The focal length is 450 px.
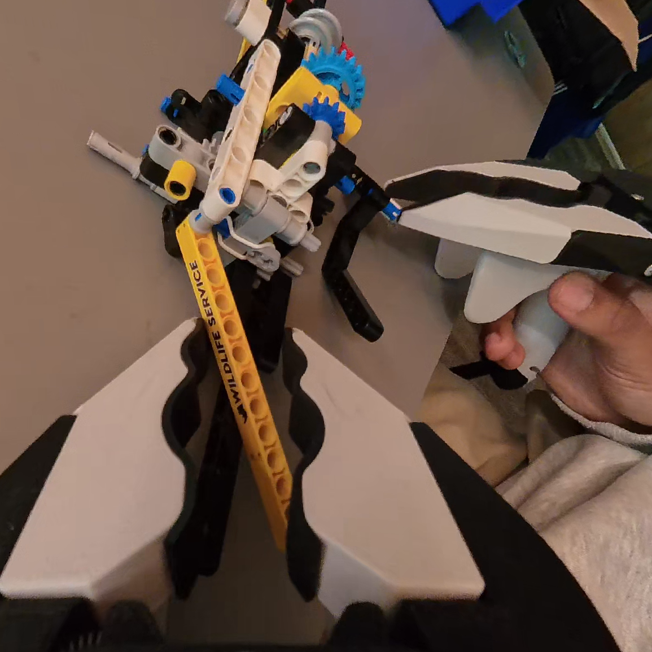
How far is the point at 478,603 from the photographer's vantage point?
0.063m

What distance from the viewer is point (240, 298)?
0.473 ft

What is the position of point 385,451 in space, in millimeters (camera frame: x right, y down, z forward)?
(10, 24, 87)

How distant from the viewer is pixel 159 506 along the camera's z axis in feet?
0.226

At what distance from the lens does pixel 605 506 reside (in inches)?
9.10

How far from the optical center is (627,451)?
0.926ft

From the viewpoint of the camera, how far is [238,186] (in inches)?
4.87

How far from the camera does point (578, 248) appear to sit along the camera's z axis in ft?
0.666

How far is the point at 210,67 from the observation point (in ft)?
0.627

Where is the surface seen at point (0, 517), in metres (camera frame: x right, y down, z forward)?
(-0.052, 0.031, 0.062)

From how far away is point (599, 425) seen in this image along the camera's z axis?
0.965 ft
